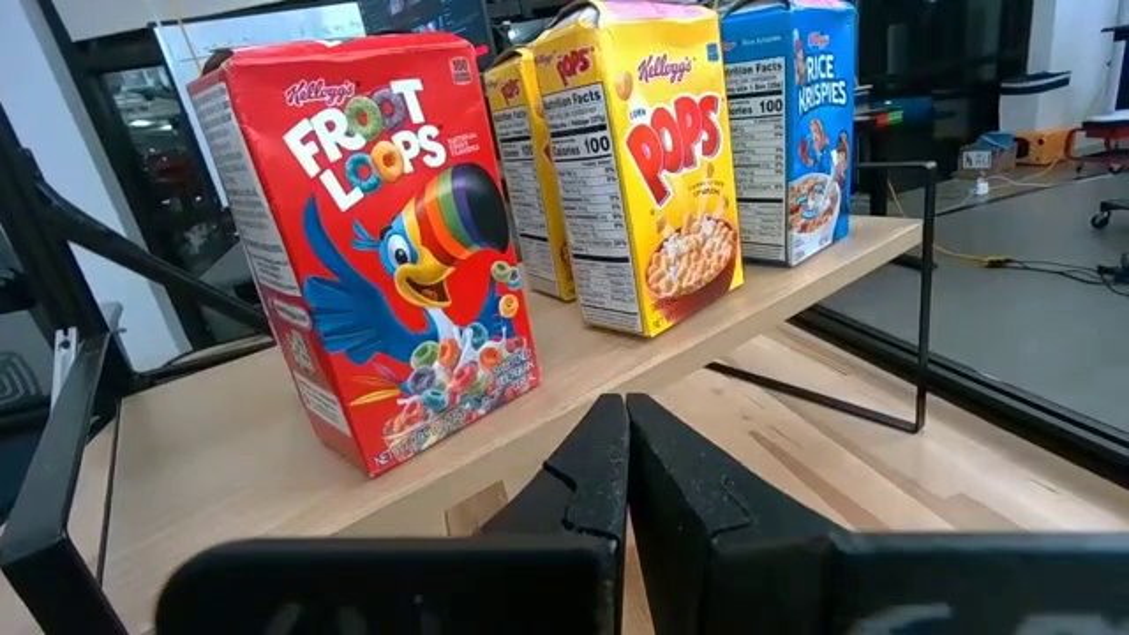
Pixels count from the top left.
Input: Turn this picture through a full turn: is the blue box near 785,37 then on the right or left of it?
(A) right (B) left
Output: A
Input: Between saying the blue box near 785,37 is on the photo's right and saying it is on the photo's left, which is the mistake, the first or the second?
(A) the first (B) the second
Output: B
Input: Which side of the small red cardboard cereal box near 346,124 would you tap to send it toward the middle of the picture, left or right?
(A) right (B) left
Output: B
